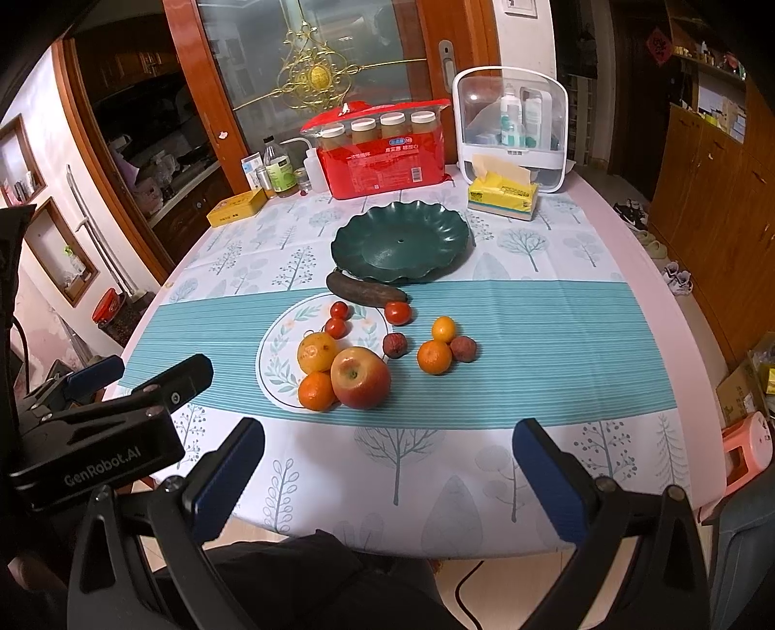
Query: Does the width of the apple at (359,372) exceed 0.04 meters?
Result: Yes
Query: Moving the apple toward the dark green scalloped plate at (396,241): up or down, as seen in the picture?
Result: up
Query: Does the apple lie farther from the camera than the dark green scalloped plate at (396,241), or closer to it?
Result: closer
